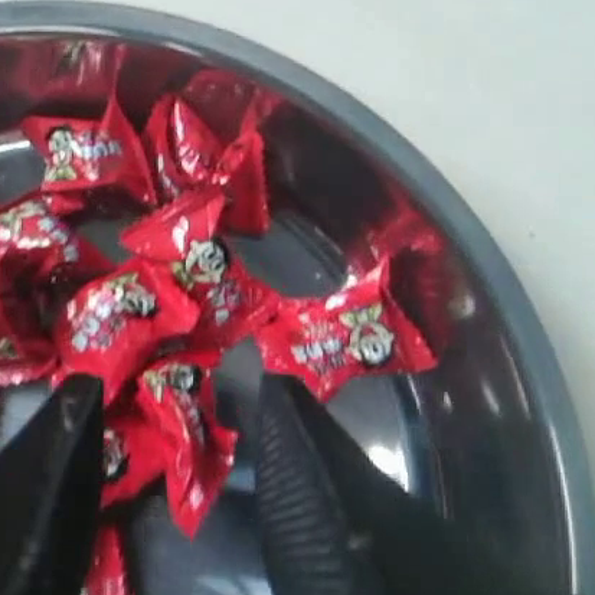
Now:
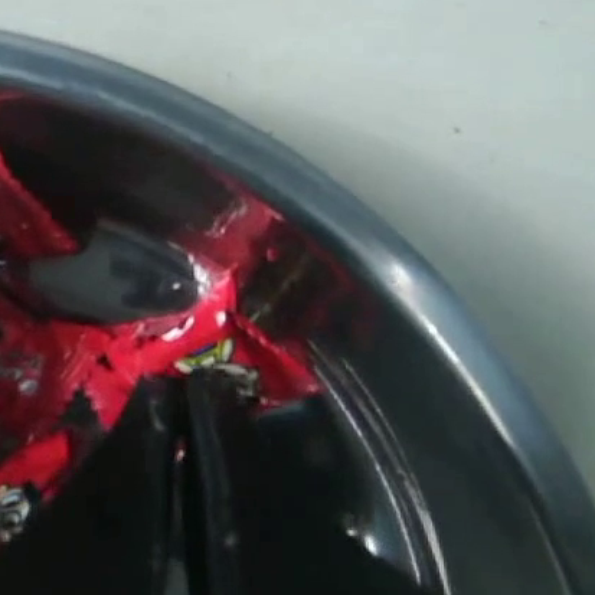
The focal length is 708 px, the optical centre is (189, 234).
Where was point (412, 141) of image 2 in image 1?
[506, 239]
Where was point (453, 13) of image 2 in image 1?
[553, 167]
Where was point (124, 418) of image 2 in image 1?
on the gripper
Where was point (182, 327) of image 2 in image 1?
[342, 296]
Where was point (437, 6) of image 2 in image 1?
[543, 159]
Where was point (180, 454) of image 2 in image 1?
on the gripper
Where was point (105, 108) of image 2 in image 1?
[353, 132]
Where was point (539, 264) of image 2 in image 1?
[573, 349]
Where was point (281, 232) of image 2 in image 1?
[429, 248]
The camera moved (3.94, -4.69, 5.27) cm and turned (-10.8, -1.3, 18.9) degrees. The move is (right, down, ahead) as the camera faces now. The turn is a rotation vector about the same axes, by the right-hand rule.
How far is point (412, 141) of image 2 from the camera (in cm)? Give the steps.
Same point in image 1: (506, 239)
Lens distortion: small
Without the rotation = (506, 239) rotated by (10.8, 1.3, -18.9) degrees = (497, -5)
Disparity in y = -5 - 141 = -146 px
Pixels from centre = -5 - 234 = -239 px
Depth = (focal length * move down - pixels from centre * move ahead) / disparity = (708 * (-4.69) - (-239) * 5.27) / (-146) = (-3320.52 - (-1259.53)) / (-146) = -2060.99 / (-146) = 14.1 cm
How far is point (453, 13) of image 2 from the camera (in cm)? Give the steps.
Same point in image 1: (553, 167)
Lens distortion: small
Without the rotation = (553, 167) rotated by (10.8, 1.3, -18.9) degrees = (527, -98)
Disparity in y = -98 - 13 = -111 px
Pixels from centre = -98 - 234 = -332 px
Depth = (focal length * move down - pixels from centre * move ahead) / disparity = (708 * (-4.69) - (-332) * 5.27) / (-111) = (-3320.52 - (-1749.64)) / (-111) = -1570.88 / (-111) = 14.2 cm
